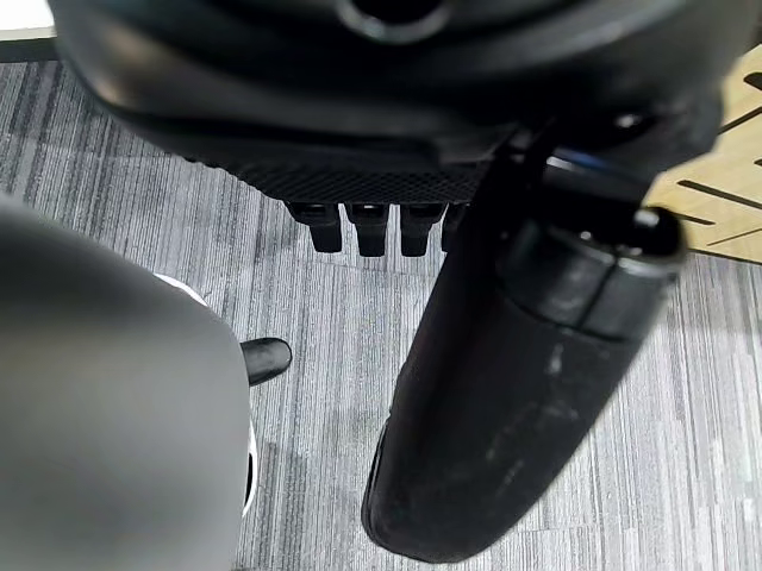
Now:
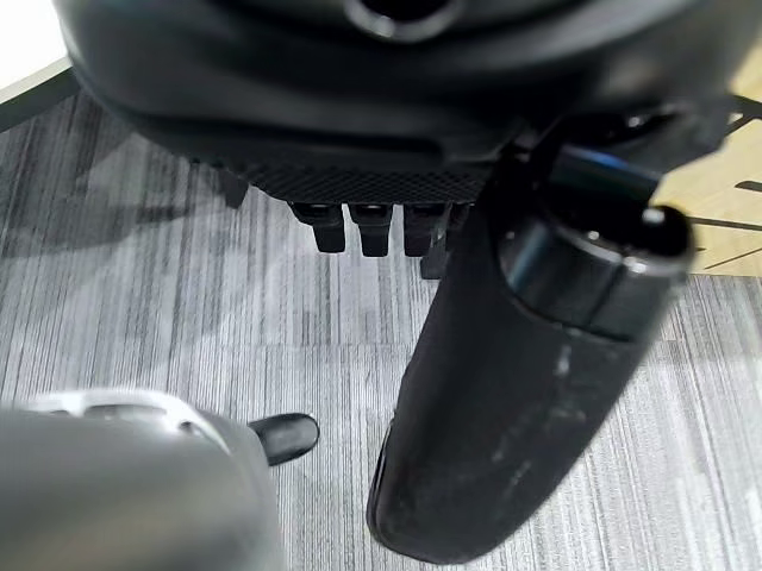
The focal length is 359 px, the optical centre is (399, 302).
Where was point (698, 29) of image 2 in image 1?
on the gripper
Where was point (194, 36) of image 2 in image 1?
on the gripper
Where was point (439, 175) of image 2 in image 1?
on the gripper
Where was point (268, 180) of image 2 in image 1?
on the gripper
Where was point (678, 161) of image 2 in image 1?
on the gripper
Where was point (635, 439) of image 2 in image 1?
[629, 384]
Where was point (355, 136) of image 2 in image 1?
on the gripper
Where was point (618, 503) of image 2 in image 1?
[609, 433]
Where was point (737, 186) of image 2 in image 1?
[761, 165]
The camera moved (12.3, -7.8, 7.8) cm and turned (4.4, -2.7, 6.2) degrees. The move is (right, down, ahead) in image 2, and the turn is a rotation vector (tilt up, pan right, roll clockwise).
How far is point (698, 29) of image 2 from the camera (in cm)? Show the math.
Match in image 1: it moves with the camera, so can't triangulate
Depth: about 3.9 cm
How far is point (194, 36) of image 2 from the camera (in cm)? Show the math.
Match in image 1: it moves with the camera, so can't triangulate
Depth: about 4.1 cm
